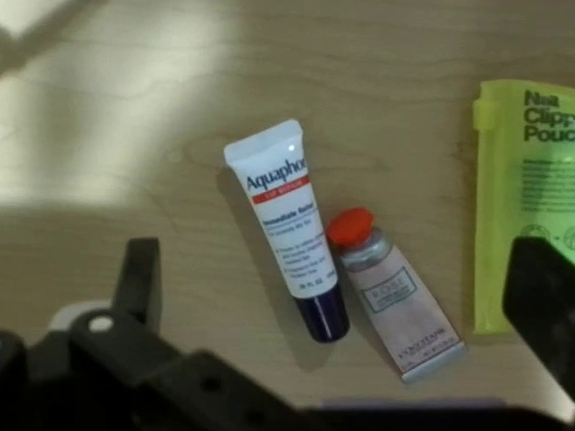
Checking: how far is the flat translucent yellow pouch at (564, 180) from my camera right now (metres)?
about 0.238 m

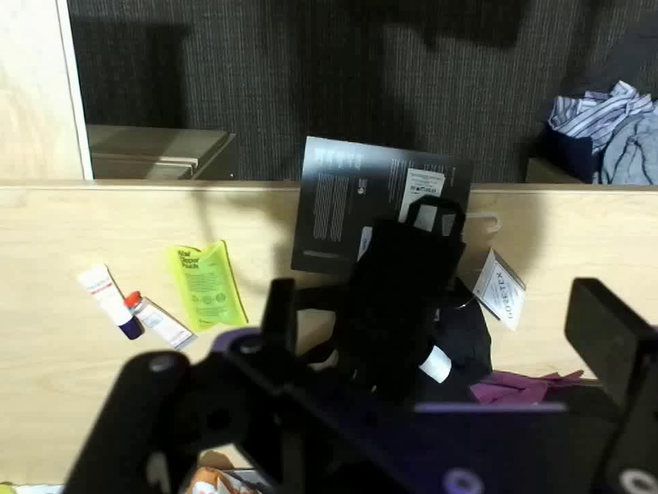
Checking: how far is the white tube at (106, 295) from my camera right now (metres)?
about 0.508 m

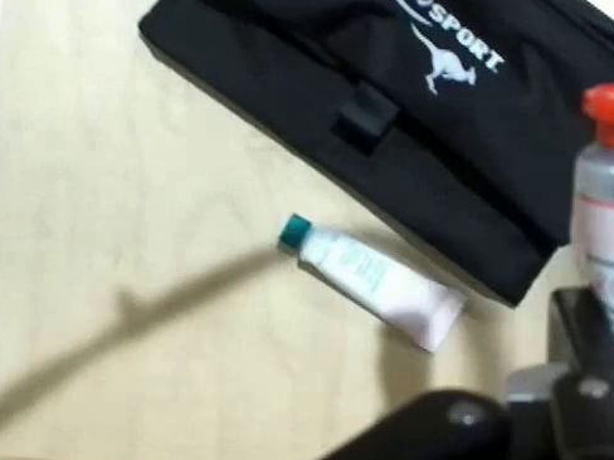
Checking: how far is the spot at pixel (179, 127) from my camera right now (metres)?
about 0.350 m

